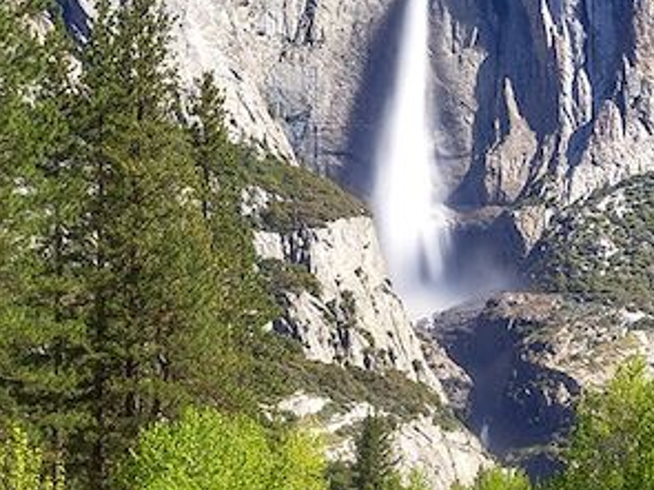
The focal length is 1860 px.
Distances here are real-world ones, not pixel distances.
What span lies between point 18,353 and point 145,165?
886 cm

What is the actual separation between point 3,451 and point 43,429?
31110 mm

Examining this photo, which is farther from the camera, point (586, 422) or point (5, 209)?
point (586, 422)

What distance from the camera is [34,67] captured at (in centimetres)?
5900

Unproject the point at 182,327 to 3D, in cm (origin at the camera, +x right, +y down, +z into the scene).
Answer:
(-580, 331, 7484)

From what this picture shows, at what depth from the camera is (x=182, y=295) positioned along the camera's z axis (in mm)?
73006

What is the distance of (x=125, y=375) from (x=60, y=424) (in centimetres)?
600

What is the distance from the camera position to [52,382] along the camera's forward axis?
222ft

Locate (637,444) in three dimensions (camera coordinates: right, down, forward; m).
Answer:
(12.44, 8.00, 74.44)

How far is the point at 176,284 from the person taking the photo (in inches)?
2853

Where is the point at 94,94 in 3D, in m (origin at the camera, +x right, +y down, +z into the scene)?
(-9.16, -5.93, 73.39)

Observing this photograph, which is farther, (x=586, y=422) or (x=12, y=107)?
(x=586, y=422)

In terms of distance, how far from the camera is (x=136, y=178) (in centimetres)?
7206

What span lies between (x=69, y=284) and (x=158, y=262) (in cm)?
485

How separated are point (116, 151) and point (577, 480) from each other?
22897 mm

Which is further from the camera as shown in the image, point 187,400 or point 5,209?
point 187,400

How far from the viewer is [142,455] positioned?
66159 mm

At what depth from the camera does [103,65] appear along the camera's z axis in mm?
74177

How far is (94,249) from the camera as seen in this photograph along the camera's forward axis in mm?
74037

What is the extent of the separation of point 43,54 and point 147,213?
12840mm

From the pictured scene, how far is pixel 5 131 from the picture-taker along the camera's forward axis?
185ft
